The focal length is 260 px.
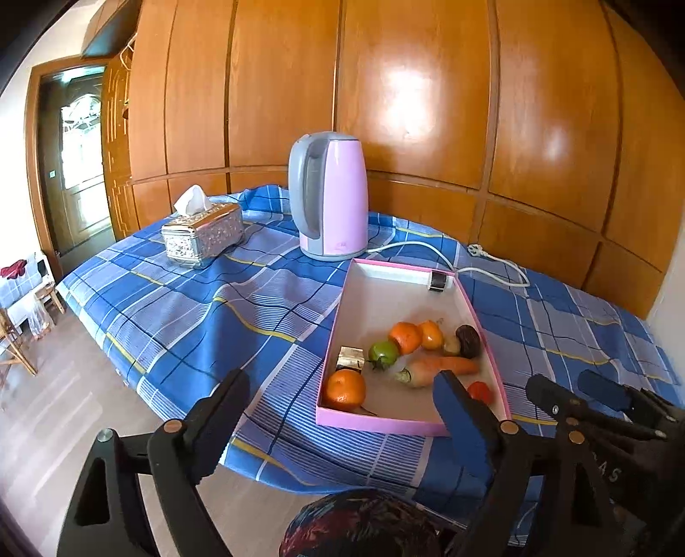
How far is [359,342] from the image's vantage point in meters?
0.319

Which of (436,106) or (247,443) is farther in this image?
(436,106)

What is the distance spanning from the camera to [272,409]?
0.776 feet

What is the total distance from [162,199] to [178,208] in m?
0.685

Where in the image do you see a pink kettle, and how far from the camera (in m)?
[330,197], 0.442 m

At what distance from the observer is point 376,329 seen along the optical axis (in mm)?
343

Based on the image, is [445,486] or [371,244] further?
[371,244]

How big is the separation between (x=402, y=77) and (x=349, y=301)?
55.0cm

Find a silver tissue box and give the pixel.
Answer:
(204, 233)

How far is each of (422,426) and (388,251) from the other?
41.6cm

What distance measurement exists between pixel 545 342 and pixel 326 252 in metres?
0.433

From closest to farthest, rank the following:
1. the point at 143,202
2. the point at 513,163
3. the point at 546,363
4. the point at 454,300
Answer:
the point at 546,363 < the point at 454,300 < the point at 513,163 < the point at 143,202

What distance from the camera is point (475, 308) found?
0.406 meters

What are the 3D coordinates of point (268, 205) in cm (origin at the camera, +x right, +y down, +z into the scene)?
(-21.9, -28.4, 74.5)

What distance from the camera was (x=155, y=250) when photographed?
571 mm

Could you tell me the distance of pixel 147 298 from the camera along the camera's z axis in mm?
387

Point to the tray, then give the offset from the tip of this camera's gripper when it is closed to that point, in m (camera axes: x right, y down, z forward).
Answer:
(385, 421), offset (0.038, 0.068, 0.071)

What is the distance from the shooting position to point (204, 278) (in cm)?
45.7

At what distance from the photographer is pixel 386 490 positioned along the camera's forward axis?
0.173 m

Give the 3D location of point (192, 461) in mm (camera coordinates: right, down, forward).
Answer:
(-45, 50, 60)
